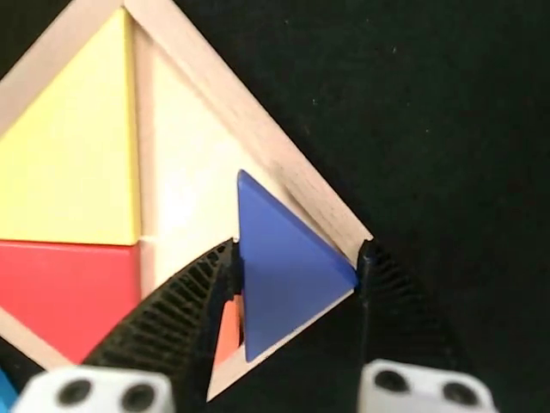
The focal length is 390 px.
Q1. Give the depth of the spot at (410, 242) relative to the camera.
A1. Depth: 0.142 m.

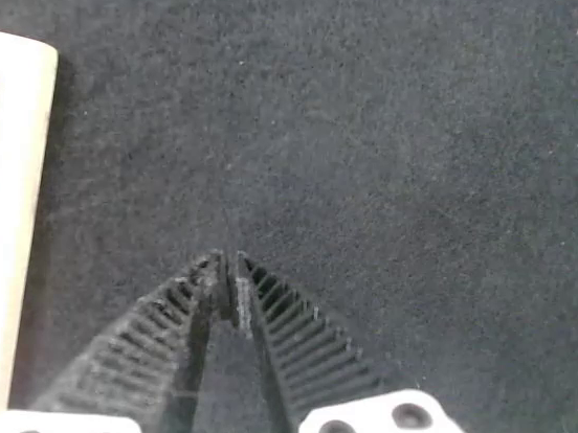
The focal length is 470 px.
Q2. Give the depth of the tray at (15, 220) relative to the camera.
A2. Depth: 0.125 m.

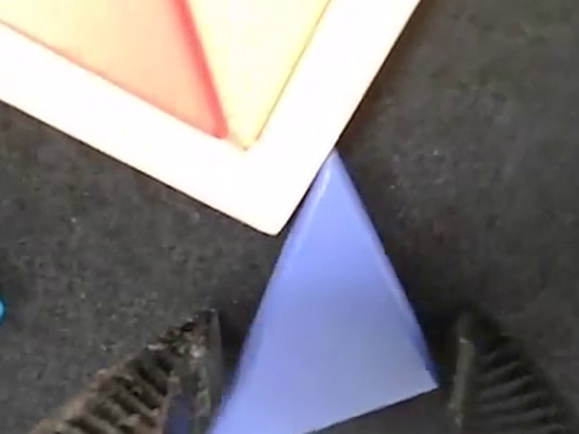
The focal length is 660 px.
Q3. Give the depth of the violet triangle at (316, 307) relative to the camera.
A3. Depth: 0.108 m.

